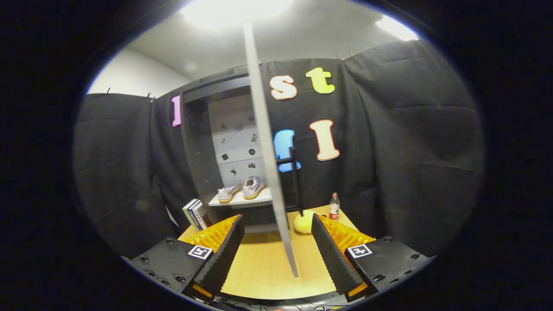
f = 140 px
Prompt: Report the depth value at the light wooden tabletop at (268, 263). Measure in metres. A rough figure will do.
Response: ~0.48 m

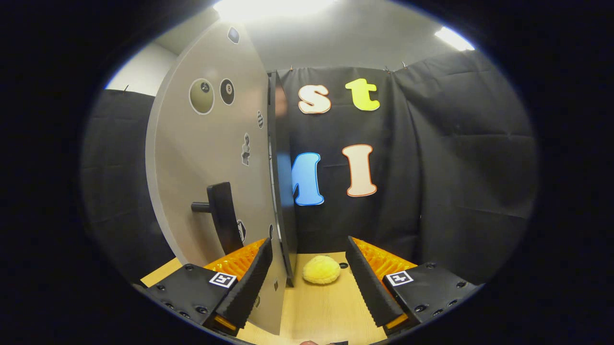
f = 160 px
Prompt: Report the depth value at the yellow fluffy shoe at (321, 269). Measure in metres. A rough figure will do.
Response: ~0.56 m

